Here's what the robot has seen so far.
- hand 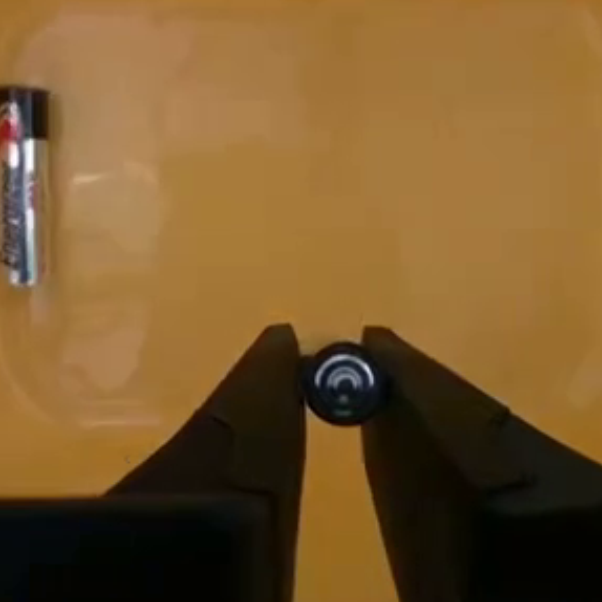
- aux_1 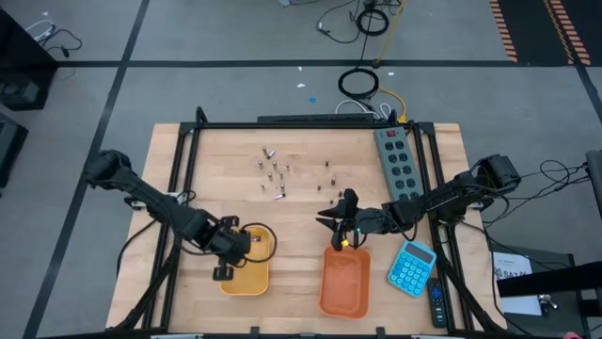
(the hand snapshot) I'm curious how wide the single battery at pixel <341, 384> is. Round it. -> Roughly 1 cm.
